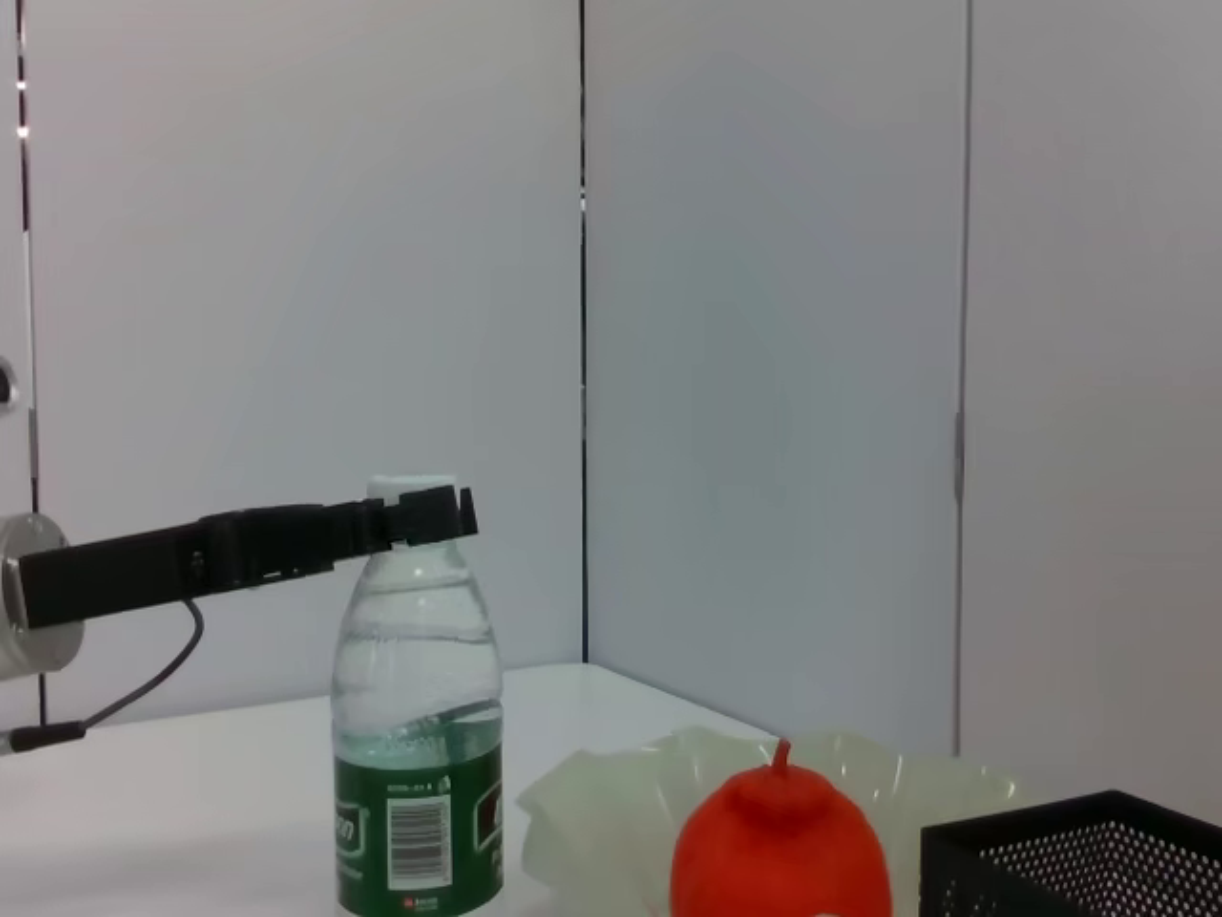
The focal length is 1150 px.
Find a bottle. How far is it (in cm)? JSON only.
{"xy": [417, 663], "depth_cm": 40.5}
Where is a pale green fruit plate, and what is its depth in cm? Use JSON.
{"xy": [608, 812], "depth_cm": 49.9}
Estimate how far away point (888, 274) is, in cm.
64.6
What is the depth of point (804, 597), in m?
0.719
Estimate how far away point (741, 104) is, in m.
0.749
